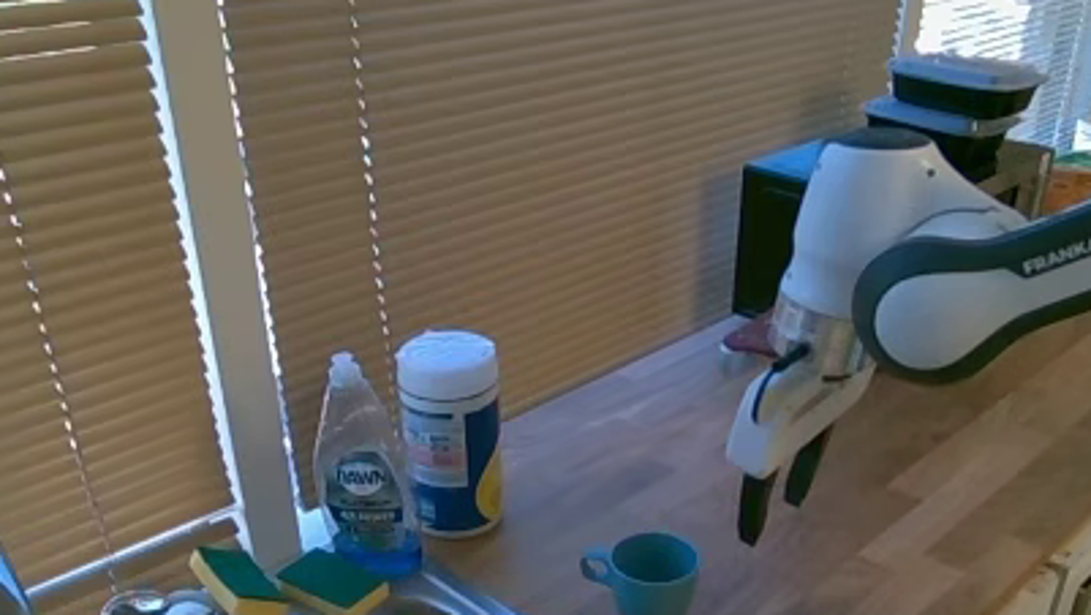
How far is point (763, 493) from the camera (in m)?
0.907
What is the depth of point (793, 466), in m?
0.996
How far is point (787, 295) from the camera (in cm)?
85.3
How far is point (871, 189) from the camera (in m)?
0.772
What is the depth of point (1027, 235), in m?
0.669
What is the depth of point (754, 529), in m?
0.937
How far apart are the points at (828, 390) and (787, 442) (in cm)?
6.8
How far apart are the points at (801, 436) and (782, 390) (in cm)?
7.9
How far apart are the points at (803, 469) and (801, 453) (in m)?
0.016
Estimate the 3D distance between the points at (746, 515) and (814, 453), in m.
0.096
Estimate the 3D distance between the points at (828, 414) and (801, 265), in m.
0.150
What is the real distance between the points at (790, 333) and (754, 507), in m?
0.156
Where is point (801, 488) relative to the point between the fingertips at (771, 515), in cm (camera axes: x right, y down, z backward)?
3.1, -2.4, -1.7
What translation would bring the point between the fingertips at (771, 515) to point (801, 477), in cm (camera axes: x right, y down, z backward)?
3.0, -3.4, -1.3
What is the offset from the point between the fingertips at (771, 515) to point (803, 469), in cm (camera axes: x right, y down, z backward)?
3.1, -4.1, -0.8
